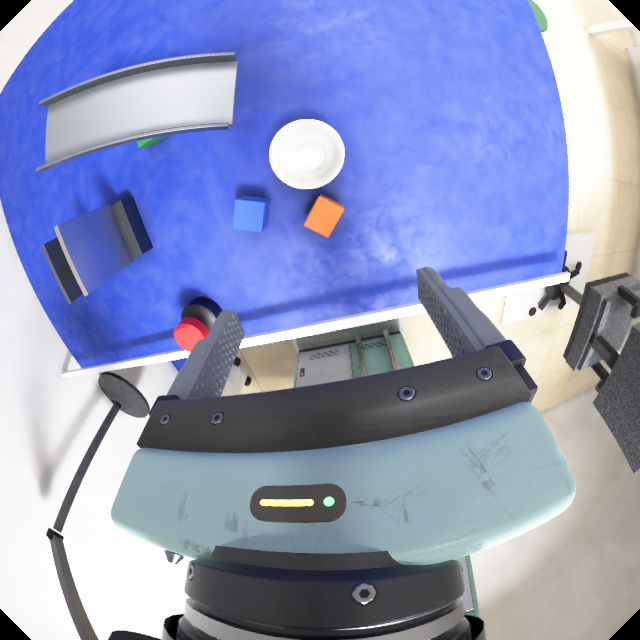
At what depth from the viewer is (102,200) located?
0.378 meters

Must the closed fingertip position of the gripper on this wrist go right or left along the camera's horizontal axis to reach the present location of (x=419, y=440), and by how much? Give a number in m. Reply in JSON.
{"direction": "right", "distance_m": 0.017}

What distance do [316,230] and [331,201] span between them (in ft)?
0.172

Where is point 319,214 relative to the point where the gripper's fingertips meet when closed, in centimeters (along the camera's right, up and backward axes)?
(-0.4, 15.4, -22.9)

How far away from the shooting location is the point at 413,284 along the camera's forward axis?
486 millimetres

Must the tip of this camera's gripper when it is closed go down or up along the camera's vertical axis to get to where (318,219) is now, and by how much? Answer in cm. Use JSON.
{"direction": "up", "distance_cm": 14.7}

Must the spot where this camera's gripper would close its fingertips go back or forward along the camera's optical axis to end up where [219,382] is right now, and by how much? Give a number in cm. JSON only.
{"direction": "back", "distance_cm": 3.1}

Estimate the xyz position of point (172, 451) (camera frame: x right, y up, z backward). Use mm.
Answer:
(-40, -36, -57)

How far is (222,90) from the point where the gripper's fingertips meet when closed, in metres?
0.319

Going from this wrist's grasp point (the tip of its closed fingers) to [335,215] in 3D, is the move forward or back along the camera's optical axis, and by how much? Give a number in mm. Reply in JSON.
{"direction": "forward", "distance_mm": 229}

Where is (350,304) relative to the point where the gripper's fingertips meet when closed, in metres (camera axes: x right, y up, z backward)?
(0.058, 0.021, -0.362)

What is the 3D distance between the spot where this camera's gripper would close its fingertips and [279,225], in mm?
326

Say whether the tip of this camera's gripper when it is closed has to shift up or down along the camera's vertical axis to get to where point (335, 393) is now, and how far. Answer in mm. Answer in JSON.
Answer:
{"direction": "down", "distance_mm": 29}

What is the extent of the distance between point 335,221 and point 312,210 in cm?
4.0

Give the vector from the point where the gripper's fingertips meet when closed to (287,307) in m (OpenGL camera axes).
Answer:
(-0.068, 0.015, -0.368)

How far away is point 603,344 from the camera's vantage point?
690mm

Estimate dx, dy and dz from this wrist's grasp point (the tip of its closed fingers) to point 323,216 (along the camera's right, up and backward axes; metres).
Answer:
(0.003, 0.151, -0.231)

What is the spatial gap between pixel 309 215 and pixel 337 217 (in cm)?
4.4

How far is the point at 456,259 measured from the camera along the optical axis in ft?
1.486

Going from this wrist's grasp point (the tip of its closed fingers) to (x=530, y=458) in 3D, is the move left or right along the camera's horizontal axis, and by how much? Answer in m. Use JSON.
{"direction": "right", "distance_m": 0.037}
